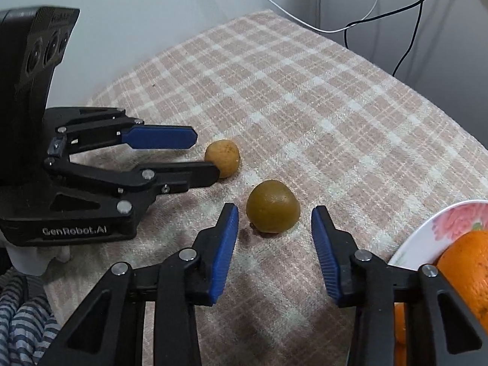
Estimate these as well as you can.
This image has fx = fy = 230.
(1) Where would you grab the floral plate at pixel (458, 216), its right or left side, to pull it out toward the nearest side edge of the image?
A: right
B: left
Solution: A
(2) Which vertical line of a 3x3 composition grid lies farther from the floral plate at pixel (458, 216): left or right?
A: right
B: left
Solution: B
